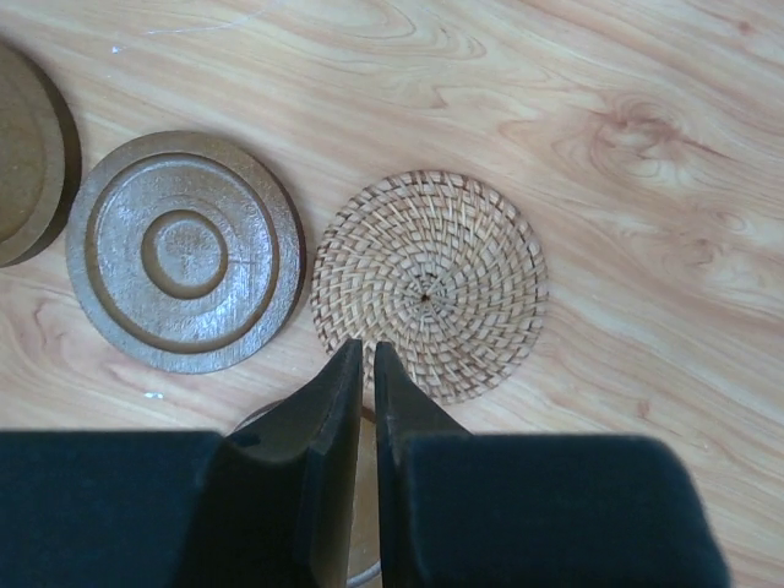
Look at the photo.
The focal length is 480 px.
The left/right gap between the gripper fingers and the tan woven coaster @ (431, 262) measures 2.6 cm right.
The distance from the camera to the dark brown coaster @ (186, 241) is 21.6 cm.
Measured along the approach axis, the fingertips are short of the tan woven coaster @ (431, 262) by 6.6 cm.
